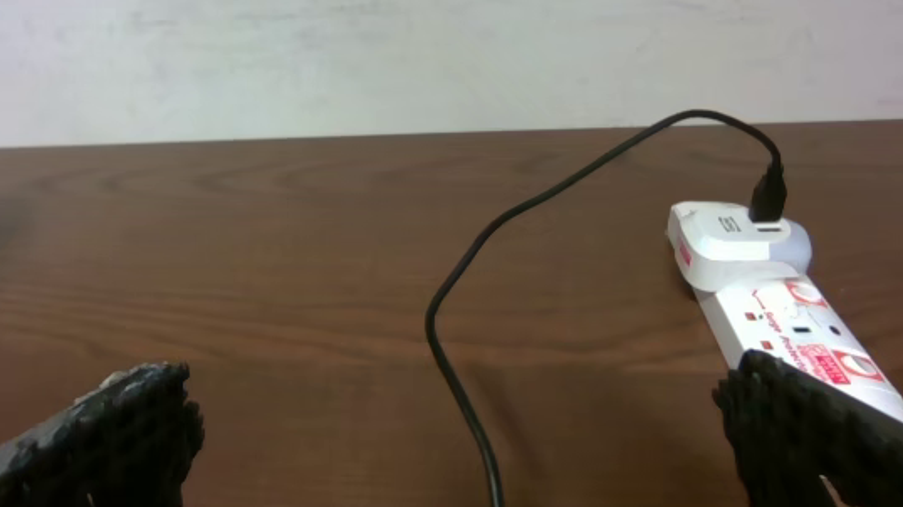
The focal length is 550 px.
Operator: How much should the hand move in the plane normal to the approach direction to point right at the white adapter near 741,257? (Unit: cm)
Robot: The gripper should go 16.7 cm to the right and 7.9 cm down.
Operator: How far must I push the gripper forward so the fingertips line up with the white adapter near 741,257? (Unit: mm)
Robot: Around 198 mm forward.
